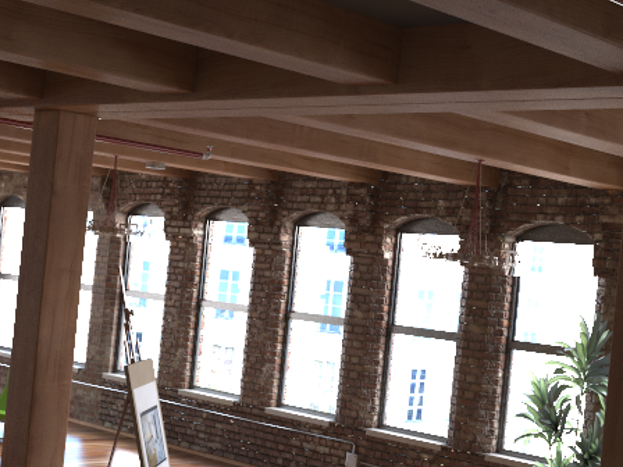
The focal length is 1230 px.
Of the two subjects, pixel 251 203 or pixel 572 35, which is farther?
pixel 251 203

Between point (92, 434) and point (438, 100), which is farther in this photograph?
point (92, 434)

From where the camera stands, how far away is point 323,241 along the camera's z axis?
13116 millimetres

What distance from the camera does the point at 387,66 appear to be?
5695mm

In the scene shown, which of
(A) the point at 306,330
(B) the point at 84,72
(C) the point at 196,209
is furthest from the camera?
(C) the point at 196,209

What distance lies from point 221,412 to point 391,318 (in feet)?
8.35

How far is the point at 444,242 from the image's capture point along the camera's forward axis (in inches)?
336

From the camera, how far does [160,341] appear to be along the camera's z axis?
48.0 ft

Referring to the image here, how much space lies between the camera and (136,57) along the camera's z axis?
256 inches

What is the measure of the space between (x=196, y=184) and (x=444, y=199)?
3644 mm

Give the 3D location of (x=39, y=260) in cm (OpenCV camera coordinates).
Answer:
(-173, 17, 792)

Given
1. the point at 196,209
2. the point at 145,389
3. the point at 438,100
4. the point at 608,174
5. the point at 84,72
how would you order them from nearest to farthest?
1. the point at 438,100
2. the point at 84,72
3. the point at 145,389
4. the point at 608,174
5. the point at 196,209

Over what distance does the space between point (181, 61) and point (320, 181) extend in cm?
624

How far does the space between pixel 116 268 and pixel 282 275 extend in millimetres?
2963

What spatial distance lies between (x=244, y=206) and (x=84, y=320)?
344 cm

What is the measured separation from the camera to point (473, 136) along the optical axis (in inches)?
338

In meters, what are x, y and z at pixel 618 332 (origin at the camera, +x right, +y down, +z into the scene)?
(1.25, 0.41, 4.97)

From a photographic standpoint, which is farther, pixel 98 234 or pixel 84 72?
pixel 98 234

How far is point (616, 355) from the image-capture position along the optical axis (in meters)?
4.97

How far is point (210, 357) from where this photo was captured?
14.2 m

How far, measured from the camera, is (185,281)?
1438cm

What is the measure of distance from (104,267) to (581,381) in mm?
7498

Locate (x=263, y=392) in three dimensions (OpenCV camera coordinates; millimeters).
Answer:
(-517, 1725, 13317)
